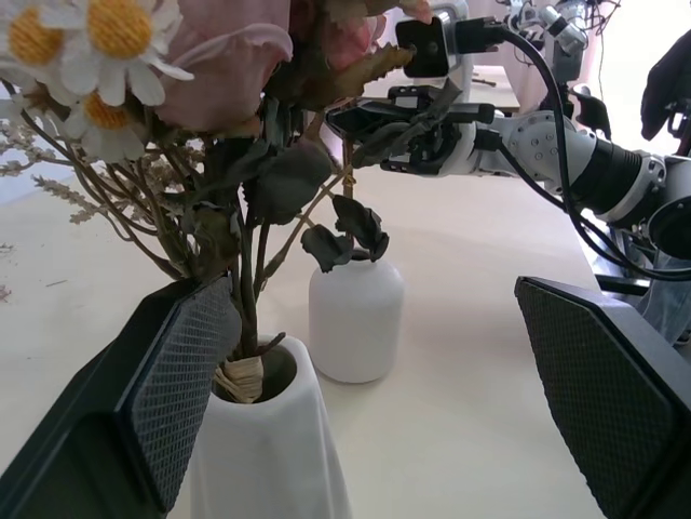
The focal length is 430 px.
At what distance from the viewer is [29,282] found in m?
0.443

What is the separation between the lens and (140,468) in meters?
0.060

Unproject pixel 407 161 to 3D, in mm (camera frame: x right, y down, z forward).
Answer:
(45, -73, 312)

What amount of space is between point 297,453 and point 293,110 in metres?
0.120

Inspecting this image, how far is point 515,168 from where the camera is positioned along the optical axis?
353 millimetres

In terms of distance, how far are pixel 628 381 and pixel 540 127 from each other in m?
0.322

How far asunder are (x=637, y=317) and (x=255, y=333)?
0.394ft

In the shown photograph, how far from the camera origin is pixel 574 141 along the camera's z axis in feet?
1.099

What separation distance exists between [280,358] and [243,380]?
1.8 centimetres

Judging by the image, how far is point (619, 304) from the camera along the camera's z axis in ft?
0.248

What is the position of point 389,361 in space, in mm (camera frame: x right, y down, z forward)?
(34, 78, 330)

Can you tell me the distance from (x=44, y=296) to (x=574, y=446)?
490 mm

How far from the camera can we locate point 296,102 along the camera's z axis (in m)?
0.113

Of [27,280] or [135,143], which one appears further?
[27,280]

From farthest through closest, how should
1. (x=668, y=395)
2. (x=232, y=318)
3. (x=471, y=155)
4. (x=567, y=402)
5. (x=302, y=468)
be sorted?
(x=471, y=155), (x=302, y=468), (x=232, y=318), (x=567, y=402), (x=668, y=395)

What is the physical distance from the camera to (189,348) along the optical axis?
74 mm

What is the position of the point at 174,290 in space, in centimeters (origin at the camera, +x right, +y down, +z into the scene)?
(-3.4, 0.6, 8.3)

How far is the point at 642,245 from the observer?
0.372 m

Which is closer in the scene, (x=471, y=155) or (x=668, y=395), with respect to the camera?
(x=668, y=395)

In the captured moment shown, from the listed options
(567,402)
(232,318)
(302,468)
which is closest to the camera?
(567,402)

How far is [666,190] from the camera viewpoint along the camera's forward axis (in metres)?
0.331

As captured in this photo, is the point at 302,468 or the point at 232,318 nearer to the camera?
the point at 232,318

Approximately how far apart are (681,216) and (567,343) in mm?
323
